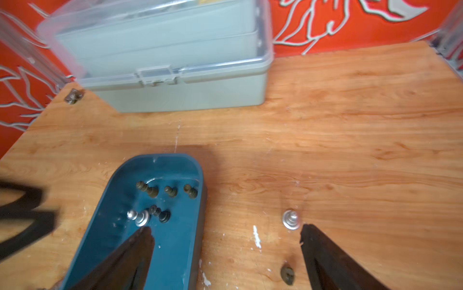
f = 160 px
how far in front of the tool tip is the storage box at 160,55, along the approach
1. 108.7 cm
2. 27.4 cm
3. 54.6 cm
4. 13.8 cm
2
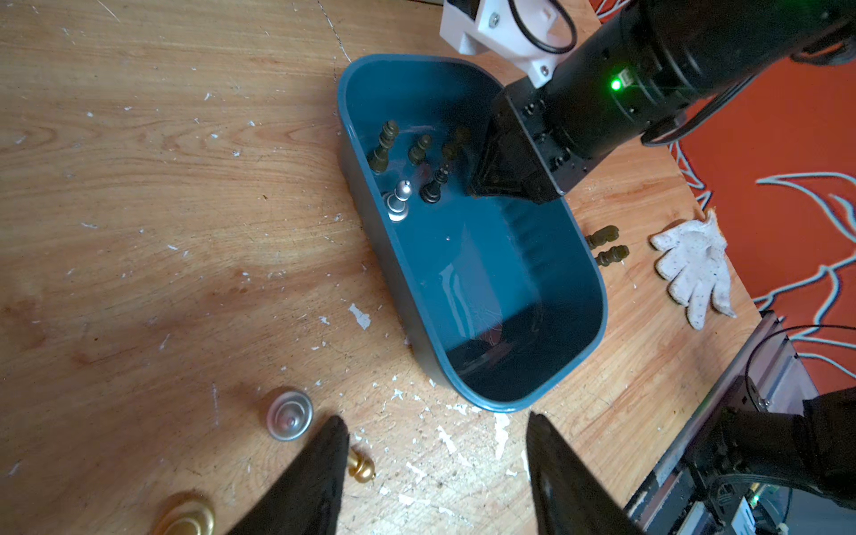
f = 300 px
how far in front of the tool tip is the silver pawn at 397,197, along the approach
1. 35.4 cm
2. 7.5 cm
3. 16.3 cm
3
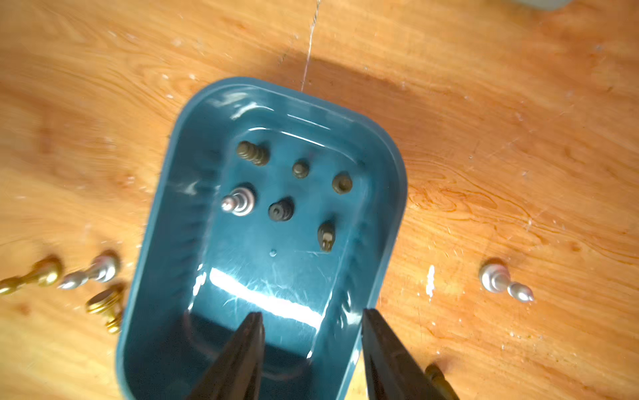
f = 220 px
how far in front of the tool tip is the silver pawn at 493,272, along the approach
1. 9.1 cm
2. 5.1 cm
1
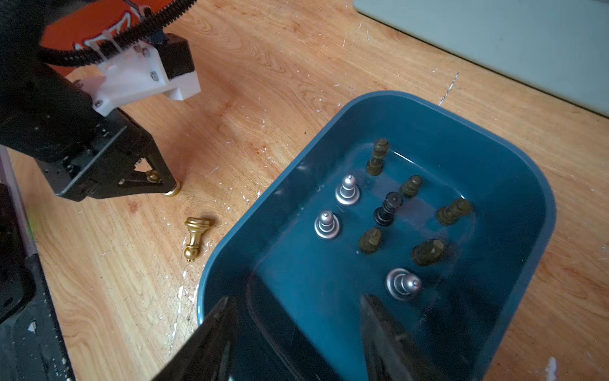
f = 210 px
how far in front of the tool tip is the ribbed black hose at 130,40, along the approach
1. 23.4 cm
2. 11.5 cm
2
